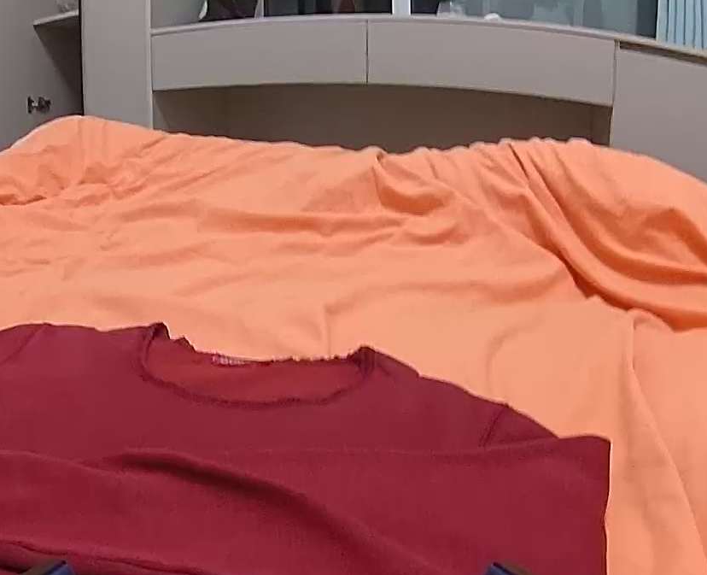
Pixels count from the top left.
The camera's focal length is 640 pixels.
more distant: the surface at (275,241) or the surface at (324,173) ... The surface at (324,173)
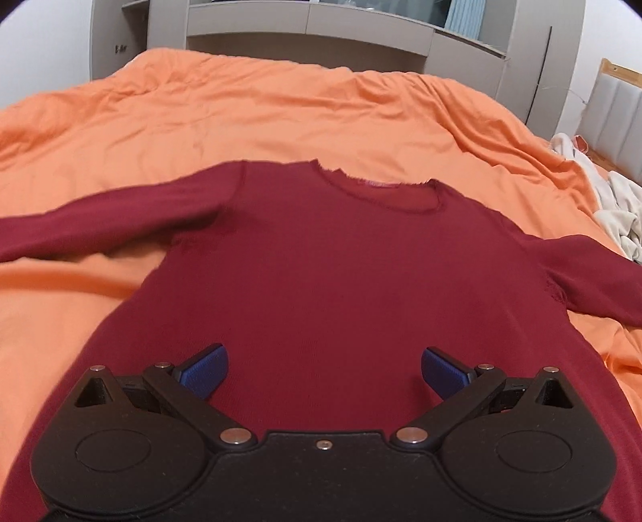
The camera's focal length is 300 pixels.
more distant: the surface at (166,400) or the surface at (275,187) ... The surface at (275,187)
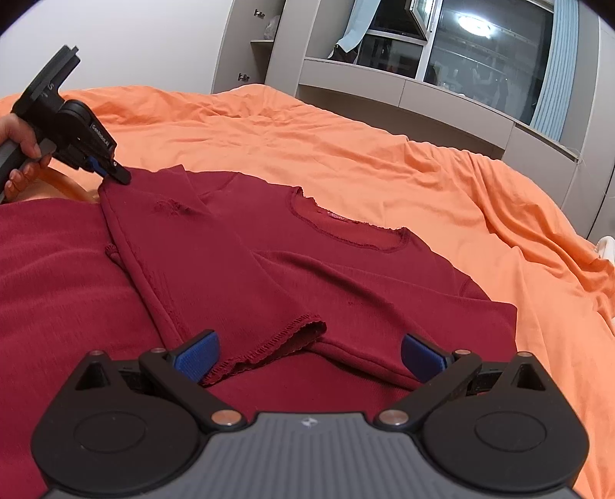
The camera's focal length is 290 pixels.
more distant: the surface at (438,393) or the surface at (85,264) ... The surface at (85,264)
